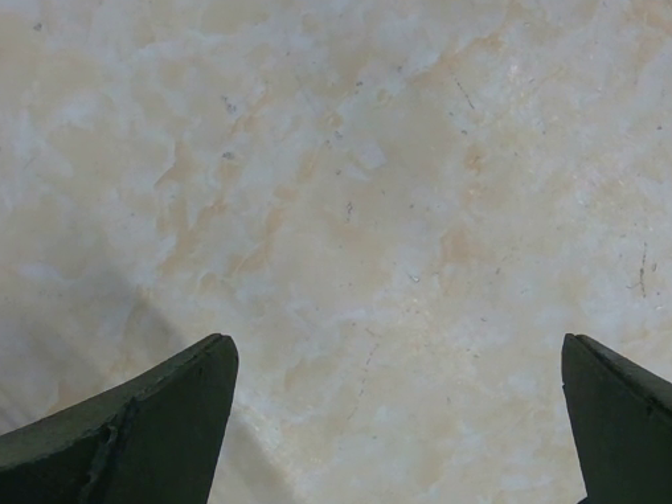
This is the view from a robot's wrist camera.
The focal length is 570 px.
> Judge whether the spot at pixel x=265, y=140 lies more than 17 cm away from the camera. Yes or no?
Yes
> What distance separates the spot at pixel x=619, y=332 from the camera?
In camera coordinates, the spot at pixel x=619, y=332 has a depth of 31.8 cm.
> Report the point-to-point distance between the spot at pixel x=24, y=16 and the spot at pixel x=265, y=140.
A string stretched from the spot at pixel x=24, y=16 to the spot at pixel x=265, y=140 would measure 13.0 cm.
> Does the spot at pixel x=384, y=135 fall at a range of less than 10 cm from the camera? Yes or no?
No
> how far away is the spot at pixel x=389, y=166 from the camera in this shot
Measured from the camera, the spot at pixel x=389, y=166 is 30.8 cm away.
